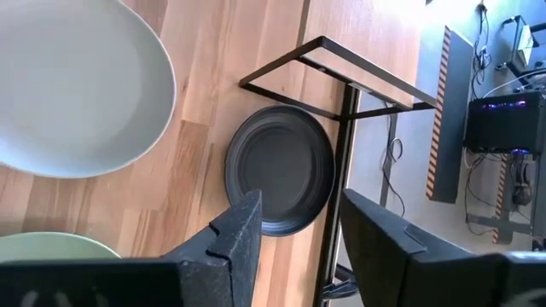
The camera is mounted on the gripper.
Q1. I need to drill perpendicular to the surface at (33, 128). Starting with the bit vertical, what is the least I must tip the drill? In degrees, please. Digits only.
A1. 1

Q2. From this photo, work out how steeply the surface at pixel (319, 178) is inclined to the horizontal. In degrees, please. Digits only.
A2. 32

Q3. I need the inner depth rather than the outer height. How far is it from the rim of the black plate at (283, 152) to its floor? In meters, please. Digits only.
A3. 0.020

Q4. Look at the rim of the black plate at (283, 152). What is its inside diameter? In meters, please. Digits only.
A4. 0.180

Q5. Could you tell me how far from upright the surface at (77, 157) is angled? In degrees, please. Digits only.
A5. 55

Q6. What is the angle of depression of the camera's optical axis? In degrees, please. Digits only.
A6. 58

